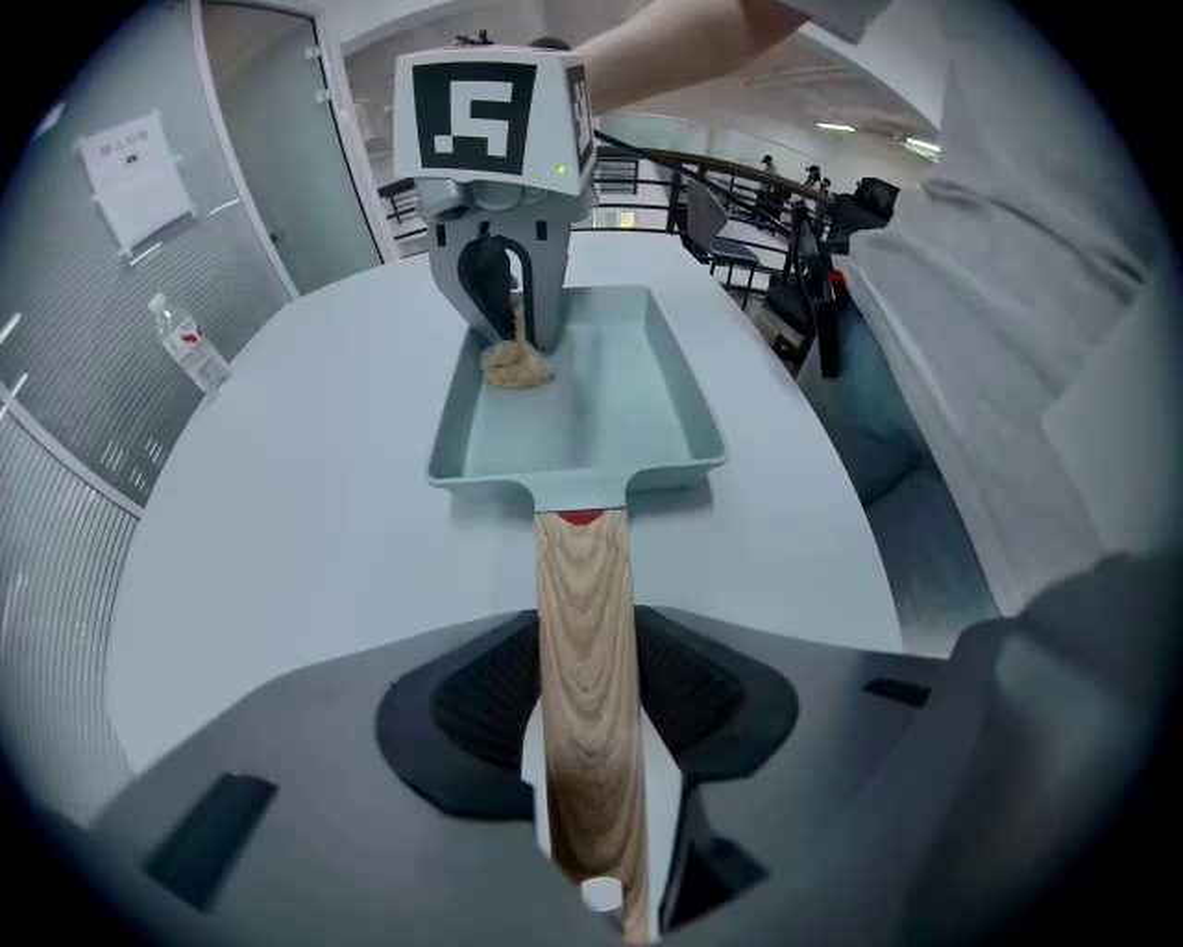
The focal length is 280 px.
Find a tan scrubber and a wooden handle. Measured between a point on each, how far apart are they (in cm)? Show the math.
Tan scrubber: pixel (514, 363), depth ≈ 19.7 cm
Wooden handle: pixel (585, 574), depth ≈ 10.2 cm
Offset across the image ≈ 13.2 cm
Depth offset = 19.7 − 10.2 = 9.5 cm
Distance = √(offset across the image² + depth offset²) = √(13.2² + 9.5²) = 16.3 cm
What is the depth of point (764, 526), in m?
0.146
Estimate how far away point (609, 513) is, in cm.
11.3
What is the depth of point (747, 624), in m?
0.120
